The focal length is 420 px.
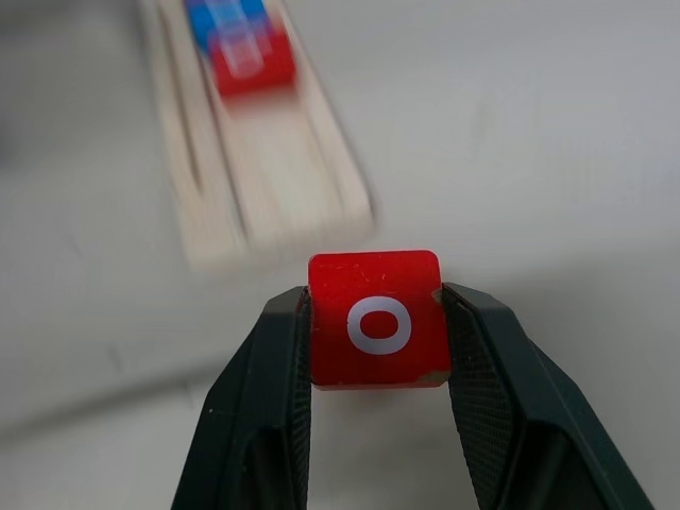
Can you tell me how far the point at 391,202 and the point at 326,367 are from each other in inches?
3.18

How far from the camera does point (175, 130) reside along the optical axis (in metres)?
0.175

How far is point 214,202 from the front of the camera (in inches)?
6.22

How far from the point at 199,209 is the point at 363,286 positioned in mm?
86

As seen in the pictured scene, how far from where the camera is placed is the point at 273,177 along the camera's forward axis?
0.163 m

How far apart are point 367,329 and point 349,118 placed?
11.0 centimetres

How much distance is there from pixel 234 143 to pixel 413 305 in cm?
11.2

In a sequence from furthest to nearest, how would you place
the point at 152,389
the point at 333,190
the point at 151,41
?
the point at 151,41
the point at 333,190
the point at 152,389

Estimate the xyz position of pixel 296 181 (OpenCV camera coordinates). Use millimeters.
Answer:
(-14, -28, 162)

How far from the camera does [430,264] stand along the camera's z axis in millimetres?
99

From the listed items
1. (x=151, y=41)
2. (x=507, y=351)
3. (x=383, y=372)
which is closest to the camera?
(x=507, y=351)

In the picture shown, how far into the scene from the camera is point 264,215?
0.155 meters

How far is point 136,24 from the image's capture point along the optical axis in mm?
208

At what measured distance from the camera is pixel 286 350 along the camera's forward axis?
0.070 metres

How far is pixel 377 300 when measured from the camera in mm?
95

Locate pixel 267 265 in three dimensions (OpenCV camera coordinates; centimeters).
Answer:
(-2.3, 0.4, 14.5)

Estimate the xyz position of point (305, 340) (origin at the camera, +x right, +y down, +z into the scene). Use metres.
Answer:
(-0.006, 0.017, 0.083)

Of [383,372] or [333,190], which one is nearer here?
[383,372]

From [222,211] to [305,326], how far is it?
0.085 meters

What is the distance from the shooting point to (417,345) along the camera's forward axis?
0.301 feet

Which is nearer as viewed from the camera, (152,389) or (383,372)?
(383,372)

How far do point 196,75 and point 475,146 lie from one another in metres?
0.127

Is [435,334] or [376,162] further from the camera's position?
[376,162]
